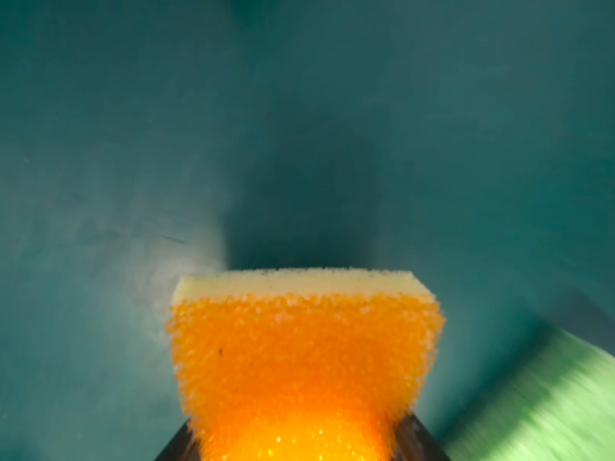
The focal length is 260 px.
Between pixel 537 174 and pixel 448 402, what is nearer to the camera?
pixel 537 174

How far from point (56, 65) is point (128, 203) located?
40mm

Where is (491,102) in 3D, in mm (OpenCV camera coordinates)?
(62, -40, 94)

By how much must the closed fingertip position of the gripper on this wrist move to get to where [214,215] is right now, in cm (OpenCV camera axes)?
(-3.0, -6.3, 0.3)

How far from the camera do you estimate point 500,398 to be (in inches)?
4.69

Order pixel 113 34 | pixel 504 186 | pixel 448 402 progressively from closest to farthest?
1. pixel 113 34
2. pixel 504 186
3. pixel 448 402

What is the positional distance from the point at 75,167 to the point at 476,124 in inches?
5.35

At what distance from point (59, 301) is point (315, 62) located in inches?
4.82

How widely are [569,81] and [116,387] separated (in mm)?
205

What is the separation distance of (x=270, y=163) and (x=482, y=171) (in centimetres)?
7.8

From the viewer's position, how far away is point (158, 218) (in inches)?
3.56

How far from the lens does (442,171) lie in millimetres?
98

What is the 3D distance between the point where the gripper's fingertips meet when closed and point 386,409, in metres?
0.035

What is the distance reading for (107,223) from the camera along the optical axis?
0.292 ft

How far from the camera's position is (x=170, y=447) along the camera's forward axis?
0.063 metres

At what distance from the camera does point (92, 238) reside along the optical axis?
0.090 metres

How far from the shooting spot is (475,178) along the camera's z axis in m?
0.100

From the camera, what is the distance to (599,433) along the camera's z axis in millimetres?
112

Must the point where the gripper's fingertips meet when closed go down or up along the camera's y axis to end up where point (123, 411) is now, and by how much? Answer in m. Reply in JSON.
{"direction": "down", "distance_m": 0.018}

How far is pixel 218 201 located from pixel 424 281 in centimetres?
8.7

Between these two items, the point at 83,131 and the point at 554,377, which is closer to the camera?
the point at 83,131

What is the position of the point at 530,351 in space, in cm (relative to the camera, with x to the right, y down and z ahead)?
(10.6, 5.4, 12.2)

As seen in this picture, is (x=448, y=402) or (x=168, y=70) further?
(x=448, y=402)

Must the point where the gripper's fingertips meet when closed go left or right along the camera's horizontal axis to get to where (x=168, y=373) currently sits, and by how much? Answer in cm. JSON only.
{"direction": "left", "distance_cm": 5.7}

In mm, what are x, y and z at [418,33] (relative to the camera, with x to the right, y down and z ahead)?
(34, -56, 86)

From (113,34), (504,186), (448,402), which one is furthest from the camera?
(448,402)

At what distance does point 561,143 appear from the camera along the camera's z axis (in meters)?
0.100
